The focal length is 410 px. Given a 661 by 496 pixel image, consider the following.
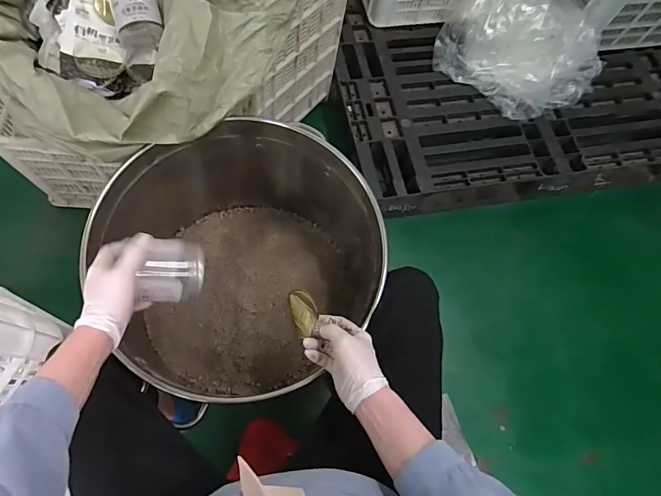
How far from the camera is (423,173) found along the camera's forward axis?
1159mm

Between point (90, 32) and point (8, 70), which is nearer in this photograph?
point (8, 70)

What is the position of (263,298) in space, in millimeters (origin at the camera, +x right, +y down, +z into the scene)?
(-130, 98, 776)

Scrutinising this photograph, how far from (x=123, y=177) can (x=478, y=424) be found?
1.084 metres

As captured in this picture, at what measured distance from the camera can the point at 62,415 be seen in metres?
0.372

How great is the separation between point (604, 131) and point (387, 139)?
0.612 meters

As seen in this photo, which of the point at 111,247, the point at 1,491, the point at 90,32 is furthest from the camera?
the point at 90,32

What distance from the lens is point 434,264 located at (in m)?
1.347

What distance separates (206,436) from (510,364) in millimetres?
873

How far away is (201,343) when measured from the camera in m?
0.792

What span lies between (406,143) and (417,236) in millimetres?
316

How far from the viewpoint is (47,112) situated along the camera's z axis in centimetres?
64.4

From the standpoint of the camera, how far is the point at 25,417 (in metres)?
0.341

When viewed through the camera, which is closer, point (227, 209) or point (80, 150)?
point (80, 150)

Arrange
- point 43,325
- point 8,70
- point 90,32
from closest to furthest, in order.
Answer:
point 43,325, point 8,70, point 90,32

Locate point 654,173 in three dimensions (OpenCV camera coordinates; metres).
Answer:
(0.953, -0.220, 1.314)

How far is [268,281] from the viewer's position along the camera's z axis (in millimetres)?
824

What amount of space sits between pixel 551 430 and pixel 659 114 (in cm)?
94.7

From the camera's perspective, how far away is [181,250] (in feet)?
1.725

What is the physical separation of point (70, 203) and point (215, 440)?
779 mm

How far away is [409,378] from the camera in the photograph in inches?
24.39

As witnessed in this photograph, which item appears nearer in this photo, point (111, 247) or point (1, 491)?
point (1, 491)

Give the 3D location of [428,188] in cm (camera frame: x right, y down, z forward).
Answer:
(26.1, -16.1, 114.1)
